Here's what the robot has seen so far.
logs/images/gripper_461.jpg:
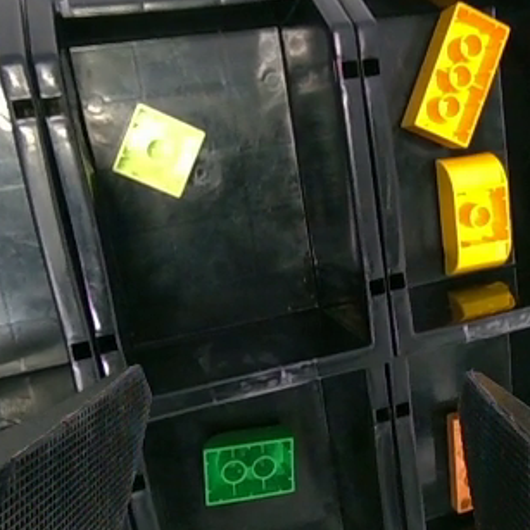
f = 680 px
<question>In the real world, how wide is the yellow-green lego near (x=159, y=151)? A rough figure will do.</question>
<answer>32 mm</answer>
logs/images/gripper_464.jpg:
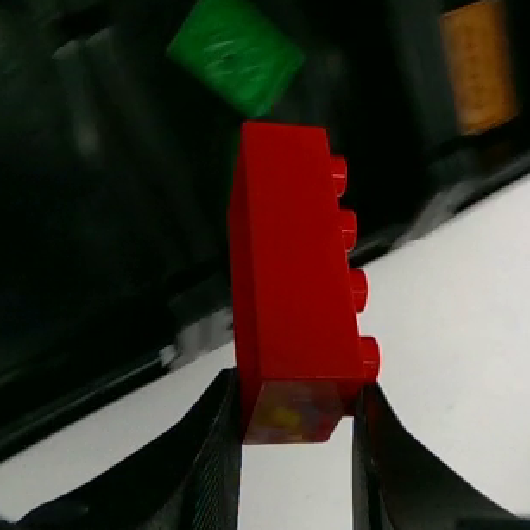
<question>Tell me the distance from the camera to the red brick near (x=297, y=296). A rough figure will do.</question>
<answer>126 mm</answer>
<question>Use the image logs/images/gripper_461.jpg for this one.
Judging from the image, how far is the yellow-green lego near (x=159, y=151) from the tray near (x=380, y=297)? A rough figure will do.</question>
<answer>119 mm</answer>
